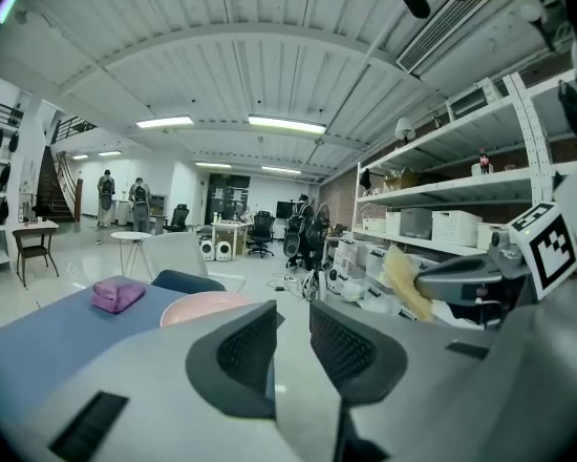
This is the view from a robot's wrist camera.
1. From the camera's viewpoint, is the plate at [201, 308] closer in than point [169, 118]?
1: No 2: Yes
2
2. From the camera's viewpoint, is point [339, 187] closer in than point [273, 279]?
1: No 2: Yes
1
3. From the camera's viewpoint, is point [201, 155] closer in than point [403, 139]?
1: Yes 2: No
2
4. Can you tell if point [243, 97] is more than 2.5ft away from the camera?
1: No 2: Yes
2
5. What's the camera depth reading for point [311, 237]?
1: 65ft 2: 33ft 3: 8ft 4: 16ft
3
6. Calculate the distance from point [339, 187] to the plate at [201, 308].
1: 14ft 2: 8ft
1
